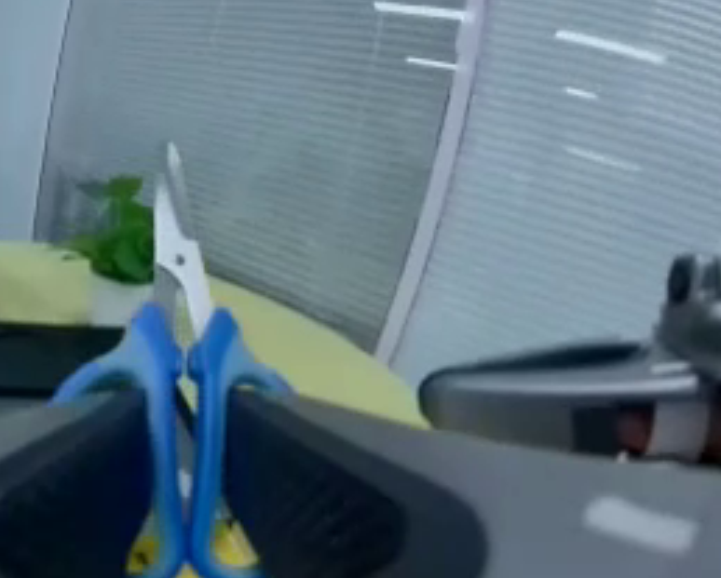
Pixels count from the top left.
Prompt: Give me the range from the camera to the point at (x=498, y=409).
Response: The depth is 177 millimetres.

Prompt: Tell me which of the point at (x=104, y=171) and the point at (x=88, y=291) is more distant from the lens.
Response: The more distant is the point at (x=104, y=171).

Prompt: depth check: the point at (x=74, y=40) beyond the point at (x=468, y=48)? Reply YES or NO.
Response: YES

